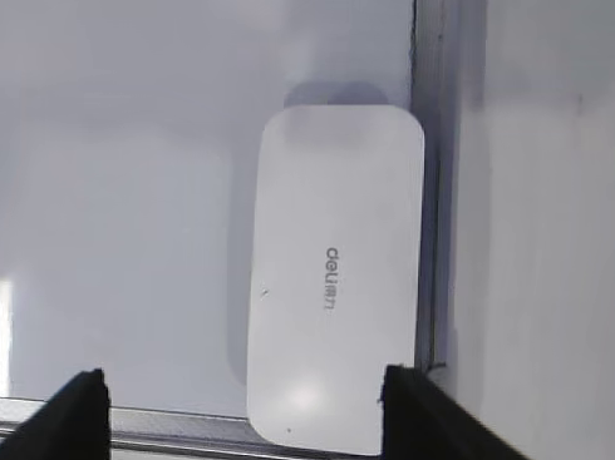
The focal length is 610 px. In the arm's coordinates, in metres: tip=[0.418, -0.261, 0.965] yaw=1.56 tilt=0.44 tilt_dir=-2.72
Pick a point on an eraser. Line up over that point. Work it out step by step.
Eraser: at (335, 282)
Where the gripper would land: (294, 335)
Error right in the picture ≈ 0.015 m
Error up in the picture ≈ 0.020 m
Picture right, in the arm's axes = (cos(yaw), sin(yaw)) = (cos(1.56), sin(1.56)) = (0.011, 1.000)
Picture up, in the arm's axes = (-sin(yaw), cos(yaw)) = (-1.000, 0.011)
Move = error right * picture right + error up * picture up = 0.015 * (0.011, 1.000) + 0.020 * (-1.000, 0.011) = (-0.020, 0.015) m
New position = tip + move = (0.418, -0.261) + (-0.020, 0.015) = (0.398, -0.246) m
Length of the move = sqrt((-0.020)^2 + 0.015^2) = 0.025 m
Lined up before the move (within 0.02 m)? 0.025 >= 0.02, so no
